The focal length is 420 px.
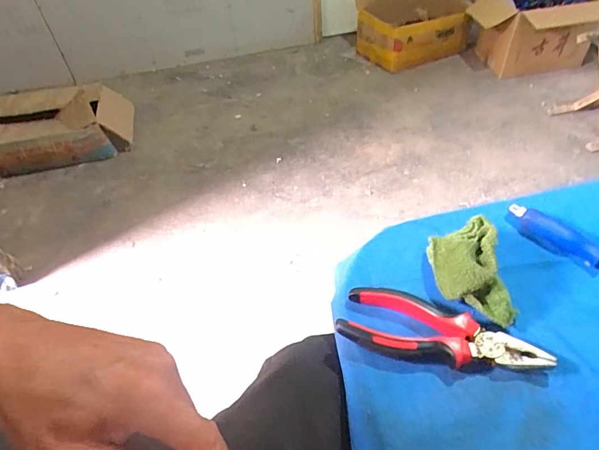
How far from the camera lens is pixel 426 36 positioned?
71.14 inches

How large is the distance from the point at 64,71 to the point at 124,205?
3.457ft

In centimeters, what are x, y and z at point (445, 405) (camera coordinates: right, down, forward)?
(10.7, 13.2, 30.6)

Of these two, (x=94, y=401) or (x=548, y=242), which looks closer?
(x=94, y=401)

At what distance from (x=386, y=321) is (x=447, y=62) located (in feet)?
6.084

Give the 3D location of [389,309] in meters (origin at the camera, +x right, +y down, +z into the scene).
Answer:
(0.078, 0.073, 0.361)

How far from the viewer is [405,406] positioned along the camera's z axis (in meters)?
0.308

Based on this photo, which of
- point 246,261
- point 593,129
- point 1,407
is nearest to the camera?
point 1,407

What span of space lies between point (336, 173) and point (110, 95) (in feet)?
3.025

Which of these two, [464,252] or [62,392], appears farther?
[464,252]

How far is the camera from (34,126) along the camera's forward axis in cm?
155.0

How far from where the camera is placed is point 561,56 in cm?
177.9

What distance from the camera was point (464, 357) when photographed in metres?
0.316

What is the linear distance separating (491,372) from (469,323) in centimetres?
3.9

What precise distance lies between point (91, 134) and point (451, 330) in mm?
1509

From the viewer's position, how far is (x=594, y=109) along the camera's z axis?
1581mm

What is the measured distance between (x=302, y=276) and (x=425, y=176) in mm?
564

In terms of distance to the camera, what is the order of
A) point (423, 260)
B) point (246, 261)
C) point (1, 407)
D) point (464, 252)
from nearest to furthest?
1. point (1, 407)
2. point (464, 252)
3. point (423, 260)
4. point (246, 261)

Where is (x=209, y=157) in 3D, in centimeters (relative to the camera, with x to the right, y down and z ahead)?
(-33.5, -24.9, 156.1)

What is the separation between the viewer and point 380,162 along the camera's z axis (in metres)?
1.478

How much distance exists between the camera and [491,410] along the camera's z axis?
301 millimetres

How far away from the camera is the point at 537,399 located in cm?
30.5

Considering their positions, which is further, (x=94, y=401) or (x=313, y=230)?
(x=313, y=230)
